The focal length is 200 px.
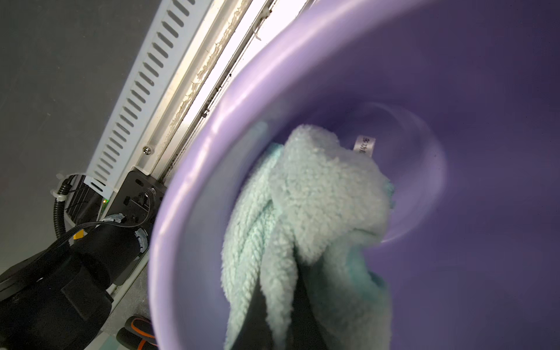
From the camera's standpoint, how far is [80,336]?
19.3 cm

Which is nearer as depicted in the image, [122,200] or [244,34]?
[244,34]

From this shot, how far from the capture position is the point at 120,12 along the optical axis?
19.6cm

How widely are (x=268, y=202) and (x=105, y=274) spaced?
0.879 feet

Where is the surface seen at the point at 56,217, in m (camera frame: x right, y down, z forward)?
(-0.307, 0.061, 0.274)

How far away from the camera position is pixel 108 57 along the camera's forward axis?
8.29 inches

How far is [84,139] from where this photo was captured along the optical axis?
24.4 cm

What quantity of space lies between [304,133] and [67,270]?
0.876 feet

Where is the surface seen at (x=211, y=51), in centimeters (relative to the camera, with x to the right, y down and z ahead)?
(-6.5, -11.4, 20.1)

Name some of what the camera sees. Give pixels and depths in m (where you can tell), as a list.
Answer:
- cloth (327, 188): 0.067 m
- inner wall (233, 169)

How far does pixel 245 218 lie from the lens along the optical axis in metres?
0.08

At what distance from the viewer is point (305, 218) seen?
6.8cm

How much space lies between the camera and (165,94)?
0.22 metres

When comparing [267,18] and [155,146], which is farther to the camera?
[155,146]

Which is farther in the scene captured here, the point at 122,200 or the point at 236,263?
the point at 122,200

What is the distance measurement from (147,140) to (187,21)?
0.429ft

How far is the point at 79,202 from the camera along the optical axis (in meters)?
0.28

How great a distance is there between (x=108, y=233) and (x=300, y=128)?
0.29m
